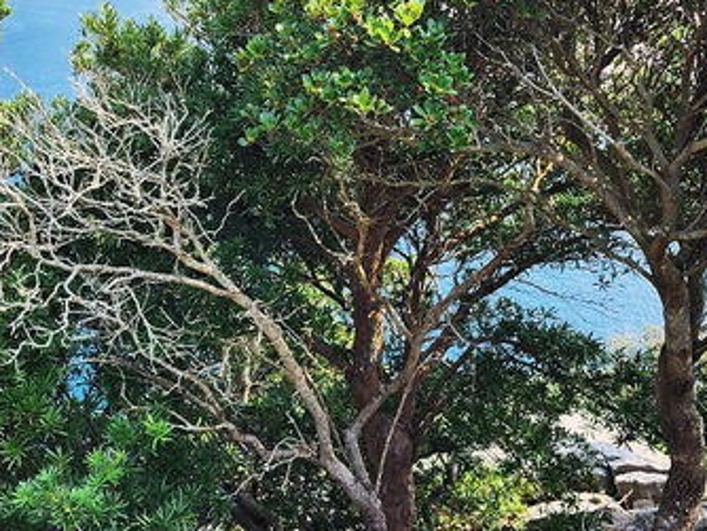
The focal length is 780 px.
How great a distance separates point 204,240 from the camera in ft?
18.9

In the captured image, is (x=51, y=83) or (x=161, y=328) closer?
(x=161, y=328)

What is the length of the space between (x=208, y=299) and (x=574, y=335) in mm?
3460

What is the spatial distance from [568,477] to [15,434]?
16.6ft

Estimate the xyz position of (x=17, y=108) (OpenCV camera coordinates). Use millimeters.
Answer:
(-2472, -1152, 5509)

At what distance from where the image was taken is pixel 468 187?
599cm

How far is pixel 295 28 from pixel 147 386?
2.78 m

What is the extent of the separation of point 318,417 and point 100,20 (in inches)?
144

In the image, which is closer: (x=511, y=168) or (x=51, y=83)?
(x=511, y=168)

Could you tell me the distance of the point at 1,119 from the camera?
16.5 ft

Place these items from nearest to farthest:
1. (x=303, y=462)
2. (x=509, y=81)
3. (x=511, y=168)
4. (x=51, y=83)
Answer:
1. (x=509, y=81)
2. (x=511, y=168)
3. (x=303, y=462)
4. (x=51, y=83)

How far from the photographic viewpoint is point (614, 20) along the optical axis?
4.60m

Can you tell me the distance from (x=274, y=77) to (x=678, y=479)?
3.83m

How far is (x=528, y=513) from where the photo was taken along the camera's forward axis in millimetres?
8949

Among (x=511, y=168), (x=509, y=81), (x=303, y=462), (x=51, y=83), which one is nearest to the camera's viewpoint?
(x=509, y=81)

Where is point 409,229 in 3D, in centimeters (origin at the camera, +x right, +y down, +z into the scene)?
(47, -32, 671)

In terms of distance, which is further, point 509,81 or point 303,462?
point 303,462

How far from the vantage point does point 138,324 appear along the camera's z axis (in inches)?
215

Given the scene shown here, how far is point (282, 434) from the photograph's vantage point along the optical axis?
675 centimetres

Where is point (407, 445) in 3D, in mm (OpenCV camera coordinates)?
(429, 1459, 6708)

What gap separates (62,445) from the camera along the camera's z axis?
5.11 m

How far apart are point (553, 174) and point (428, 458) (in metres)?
3.46

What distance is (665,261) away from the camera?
5.08 m
